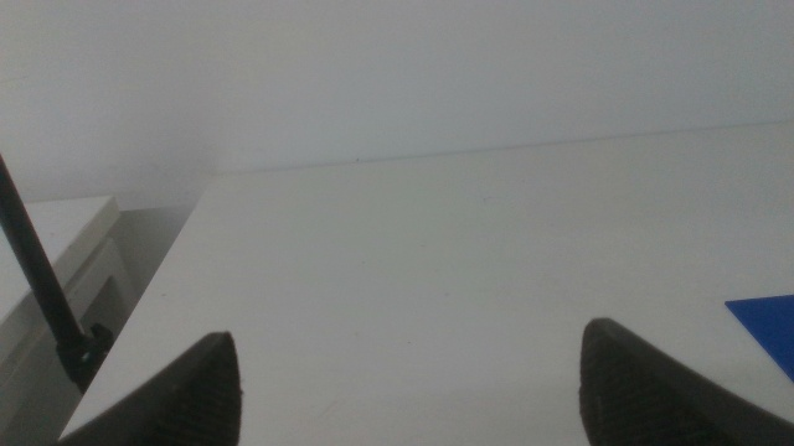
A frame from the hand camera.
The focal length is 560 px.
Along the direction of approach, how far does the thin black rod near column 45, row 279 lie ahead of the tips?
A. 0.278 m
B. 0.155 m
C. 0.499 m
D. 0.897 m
A. 0.278 m

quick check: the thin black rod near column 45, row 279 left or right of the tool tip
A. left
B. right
A. left

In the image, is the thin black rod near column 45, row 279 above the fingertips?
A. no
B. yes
B. yes

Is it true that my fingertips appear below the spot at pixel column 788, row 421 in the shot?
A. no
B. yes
A. no

